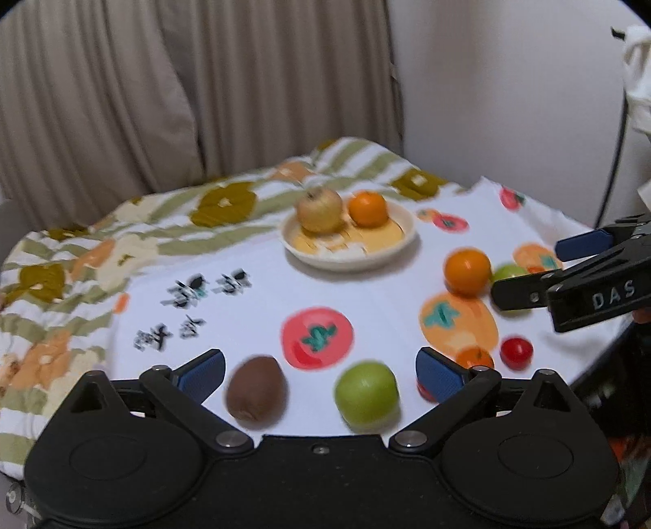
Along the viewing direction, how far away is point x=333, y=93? 130.7cm
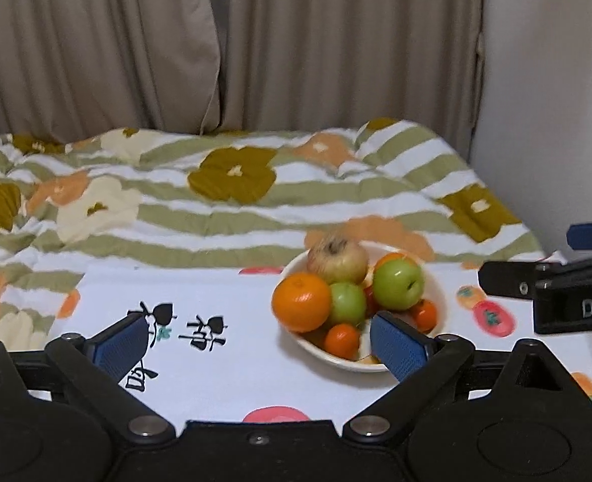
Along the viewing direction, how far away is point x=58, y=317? 39.0cm
